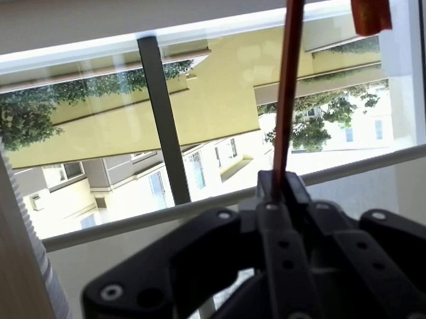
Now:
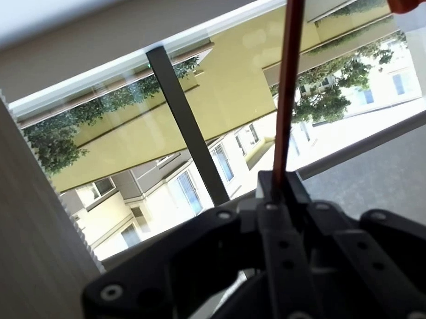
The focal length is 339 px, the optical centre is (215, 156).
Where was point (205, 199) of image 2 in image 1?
[170, 204]
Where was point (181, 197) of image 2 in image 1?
[149, 196]
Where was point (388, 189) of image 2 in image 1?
hidden
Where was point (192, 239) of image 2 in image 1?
on the gripper
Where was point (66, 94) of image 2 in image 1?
[52, 70]
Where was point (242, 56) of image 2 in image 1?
[233, 69]
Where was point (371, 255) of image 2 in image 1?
on the gripper
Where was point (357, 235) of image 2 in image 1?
on the gripper
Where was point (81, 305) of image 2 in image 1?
on the gripper
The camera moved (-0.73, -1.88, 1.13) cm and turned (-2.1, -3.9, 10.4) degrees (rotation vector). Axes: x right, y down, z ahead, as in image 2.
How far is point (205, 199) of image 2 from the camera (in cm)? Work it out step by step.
Match in image 1: (170, 204)
Lens distortion: small
Without the rotation = (170, 204) rotated by (2.1, 3.9, -10.4) degrees = (202, 196)
Disparity in x = 202 - 205 = -3 px, too small to triangulate
Estimated depth ≈ 102.1 cm
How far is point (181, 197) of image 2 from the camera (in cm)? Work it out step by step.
Match in image 1: (149, 196)
Lens distortion: small
Without the rotation = (149, 196) rotated by (2.1, 3.9, -10.4) degrees = (180, 192)
Disparity in y = 192 - 197 = -5 px, too small to triangulate
Estimated depth ≈ 104.9 cm
